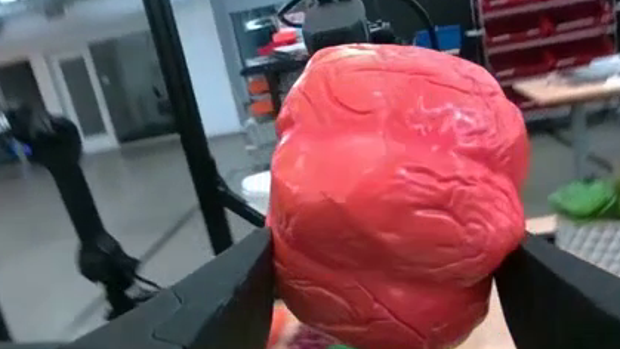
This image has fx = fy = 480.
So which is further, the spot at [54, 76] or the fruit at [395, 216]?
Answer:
The spot at [54, 76] is further.
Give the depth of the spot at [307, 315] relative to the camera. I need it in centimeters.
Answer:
10.0 centimeters from the camera.
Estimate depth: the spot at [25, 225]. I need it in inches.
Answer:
188.7 inches or so.
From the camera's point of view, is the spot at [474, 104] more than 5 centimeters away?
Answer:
yes
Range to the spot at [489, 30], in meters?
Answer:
Looks like 4.277 meters.
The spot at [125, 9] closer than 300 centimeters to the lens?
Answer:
no
